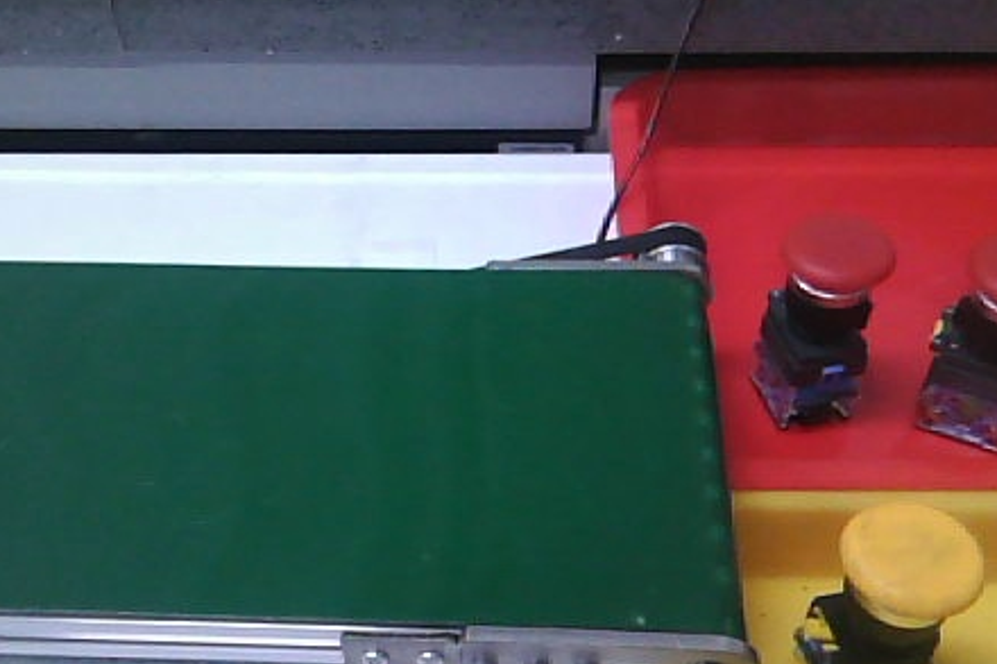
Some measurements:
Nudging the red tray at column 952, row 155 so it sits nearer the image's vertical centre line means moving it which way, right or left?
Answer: left
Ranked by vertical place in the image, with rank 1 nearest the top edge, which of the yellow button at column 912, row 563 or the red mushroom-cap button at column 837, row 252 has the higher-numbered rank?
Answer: the yellow button
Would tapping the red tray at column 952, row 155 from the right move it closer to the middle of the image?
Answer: yes
